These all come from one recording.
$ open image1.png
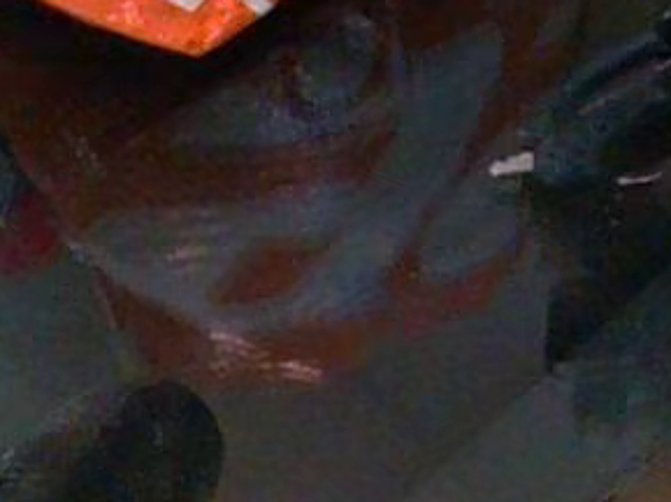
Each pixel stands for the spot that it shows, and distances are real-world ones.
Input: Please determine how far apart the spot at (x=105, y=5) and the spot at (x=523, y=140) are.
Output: 14.9 cm
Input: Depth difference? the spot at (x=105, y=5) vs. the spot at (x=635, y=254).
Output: 7.1 cm
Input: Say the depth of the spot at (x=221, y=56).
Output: 33.6 cm
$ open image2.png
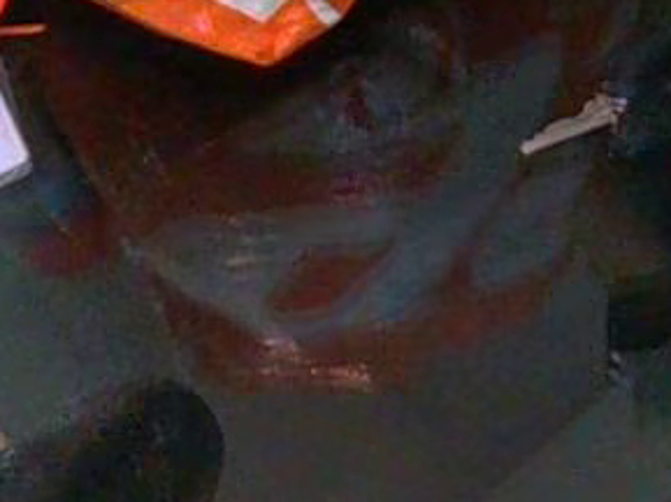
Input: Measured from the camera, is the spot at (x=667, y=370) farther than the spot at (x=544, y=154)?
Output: no
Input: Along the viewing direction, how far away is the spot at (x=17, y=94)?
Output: 34.7 cm
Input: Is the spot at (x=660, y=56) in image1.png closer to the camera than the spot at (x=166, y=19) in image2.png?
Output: yes
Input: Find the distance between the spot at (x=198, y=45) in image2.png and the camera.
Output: 33.6 cm
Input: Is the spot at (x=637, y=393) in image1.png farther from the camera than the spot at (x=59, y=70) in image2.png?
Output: no
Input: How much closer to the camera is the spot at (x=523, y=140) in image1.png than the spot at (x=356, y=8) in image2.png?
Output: 5.6 cm
